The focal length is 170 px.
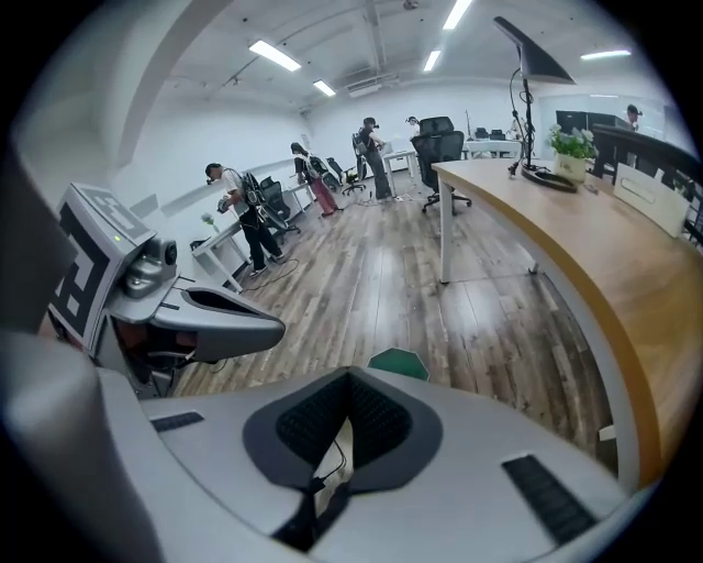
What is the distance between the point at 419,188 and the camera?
276.5cm

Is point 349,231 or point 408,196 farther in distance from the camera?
point 408,196

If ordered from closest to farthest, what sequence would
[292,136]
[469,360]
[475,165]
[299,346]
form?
[475,165], [469,360], [299,346], [292,136]

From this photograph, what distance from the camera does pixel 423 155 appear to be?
136.9 cm

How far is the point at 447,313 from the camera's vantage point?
2.870 ft

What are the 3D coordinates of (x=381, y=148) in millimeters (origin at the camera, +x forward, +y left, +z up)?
(2330, -511, 2228)

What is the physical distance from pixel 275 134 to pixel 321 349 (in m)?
4.650

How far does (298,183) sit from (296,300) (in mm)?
2637

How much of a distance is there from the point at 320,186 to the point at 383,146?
4.364 feet

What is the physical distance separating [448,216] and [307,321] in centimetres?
113.0

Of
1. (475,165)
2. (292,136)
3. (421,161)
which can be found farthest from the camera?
(292,136)

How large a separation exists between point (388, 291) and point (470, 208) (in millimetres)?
1639

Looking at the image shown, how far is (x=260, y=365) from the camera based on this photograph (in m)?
1.001

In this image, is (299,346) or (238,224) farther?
(238,224)

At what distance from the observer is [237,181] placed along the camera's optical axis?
1.569 metres

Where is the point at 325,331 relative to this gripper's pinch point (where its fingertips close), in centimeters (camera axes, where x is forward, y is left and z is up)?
(96.2, 16.2, -27.7)

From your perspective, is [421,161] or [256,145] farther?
[256,145]

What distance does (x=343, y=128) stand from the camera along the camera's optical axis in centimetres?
389.3

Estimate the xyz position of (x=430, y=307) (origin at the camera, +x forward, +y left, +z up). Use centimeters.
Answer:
(95.0, -48.0, -15.6)

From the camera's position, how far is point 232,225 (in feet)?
5.953

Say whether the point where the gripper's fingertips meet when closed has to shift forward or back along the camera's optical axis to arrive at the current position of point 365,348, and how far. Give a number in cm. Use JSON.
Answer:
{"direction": "forward", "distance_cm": 79.1}

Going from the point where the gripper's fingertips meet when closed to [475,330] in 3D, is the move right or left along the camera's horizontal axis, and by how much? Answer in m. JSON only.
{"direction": "right", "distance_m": 0.664}

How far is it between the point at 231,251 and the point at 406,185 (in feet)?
11.703

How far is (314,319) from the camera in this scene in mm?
1181

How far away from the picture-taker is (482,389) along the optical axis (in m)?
0.535

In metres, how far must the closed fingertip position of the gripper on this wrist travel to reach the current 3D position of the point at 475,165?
0.781

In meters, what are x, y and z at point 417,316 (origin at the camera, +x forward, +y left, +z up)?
(0.935, -0.395, -0.204)
